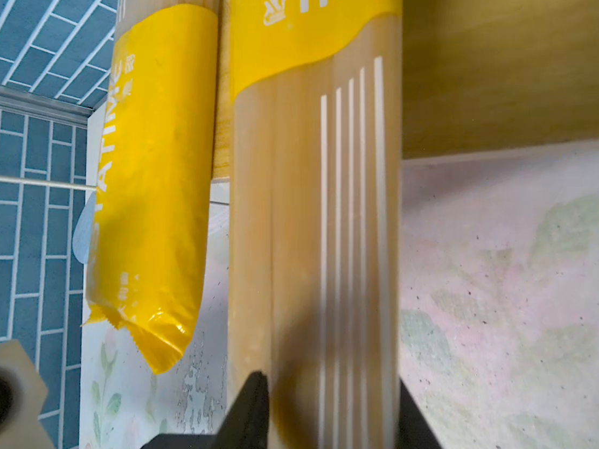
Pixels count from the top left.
The gripper's remaining advance to be level with the yellow packet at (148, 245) is 73 mm.
